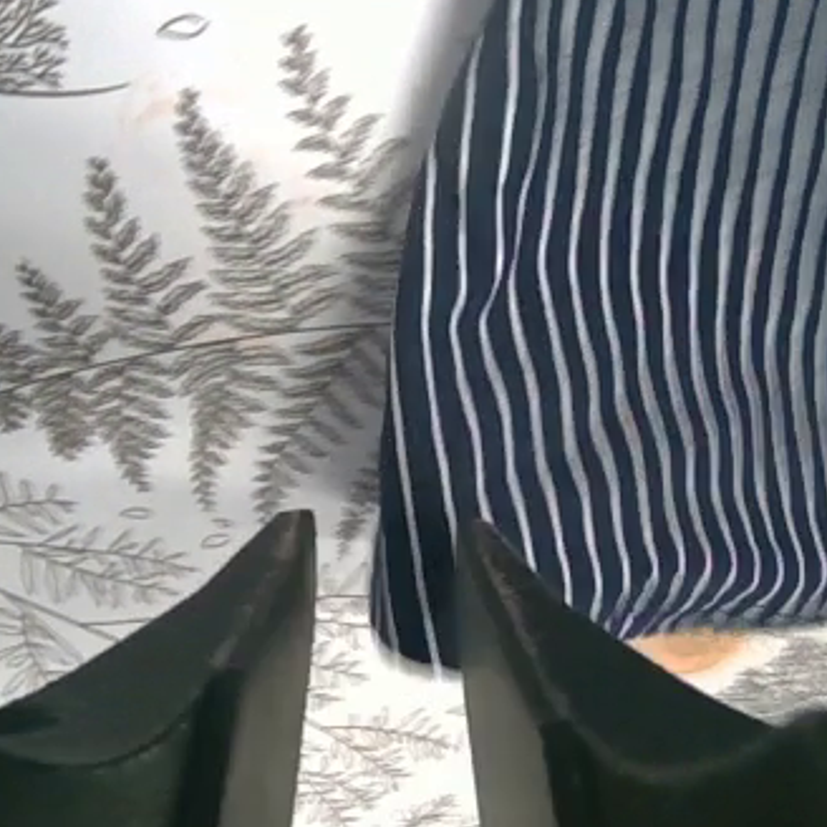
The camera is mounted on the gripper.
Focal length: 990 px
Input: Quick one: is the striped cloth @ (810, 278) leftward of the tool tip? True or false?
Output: False.
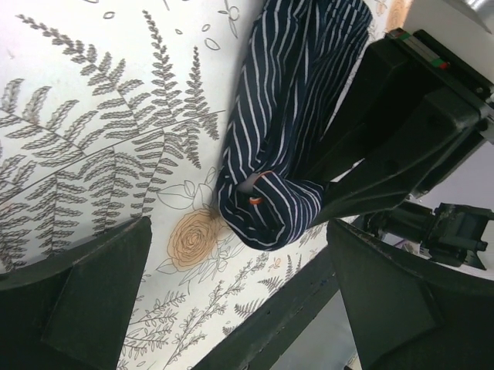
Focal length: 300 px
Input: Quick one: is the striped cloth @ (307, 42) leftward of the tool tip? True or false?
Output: False.
